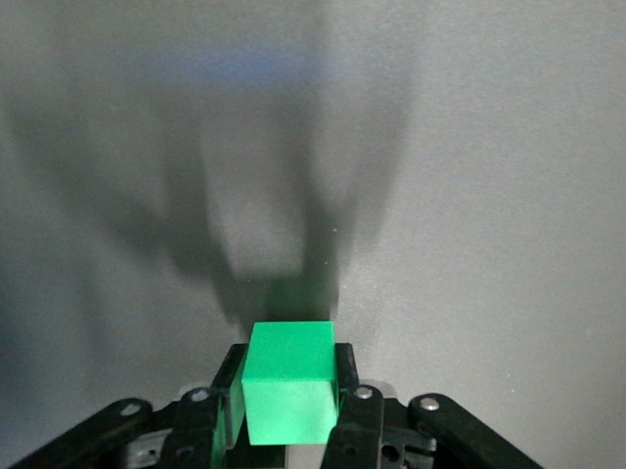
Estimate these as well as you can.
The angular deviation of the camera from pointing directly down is 26 deg.
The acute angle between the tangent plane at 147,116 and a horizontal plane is 0 deg.
